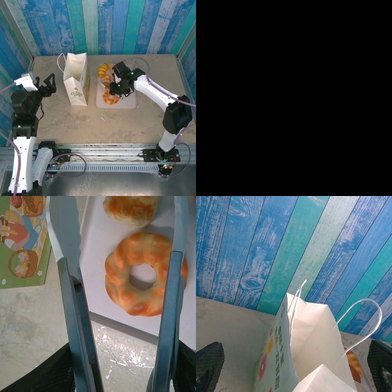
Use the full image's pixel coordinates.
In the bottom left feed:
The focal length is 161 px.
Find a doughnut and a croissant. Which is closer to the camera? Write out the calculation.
Doughnut: pixel (132, 300), depth ≈ 20.1 cm
Croissant: pixel (130, 208), depth ≈ 17.2 cm
Compare the depths: 17.2 < 20.1
Closer to the camera: croissant
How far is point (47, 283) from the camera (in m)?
0.261
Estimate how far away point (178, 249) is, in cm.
8.6
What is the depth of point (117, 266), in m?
0.199
